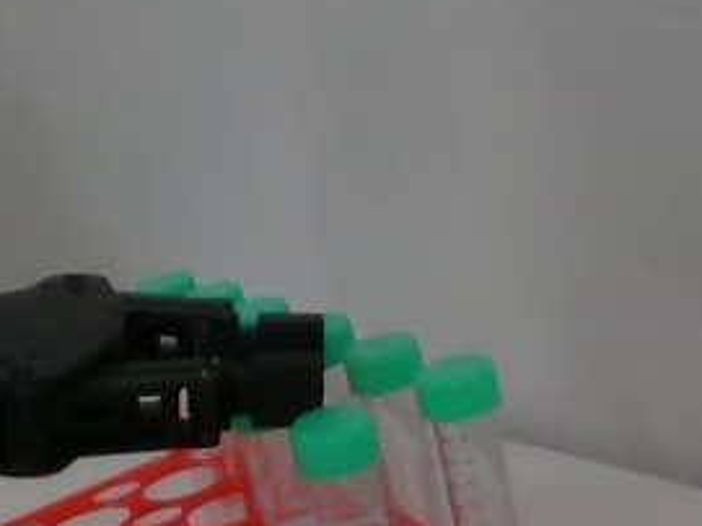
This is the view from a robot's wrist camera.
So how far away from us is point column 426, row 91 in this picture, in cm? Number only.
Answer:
64
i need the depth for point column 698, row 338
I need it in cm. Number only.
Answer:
57
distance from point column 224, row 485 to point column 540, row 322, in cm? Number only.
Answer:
16
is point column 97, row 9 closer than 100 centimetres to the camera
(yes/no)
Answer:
Yes
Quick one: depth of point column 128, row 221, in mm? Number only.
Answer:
851
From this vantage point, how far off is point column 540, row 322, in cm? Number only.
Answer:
63
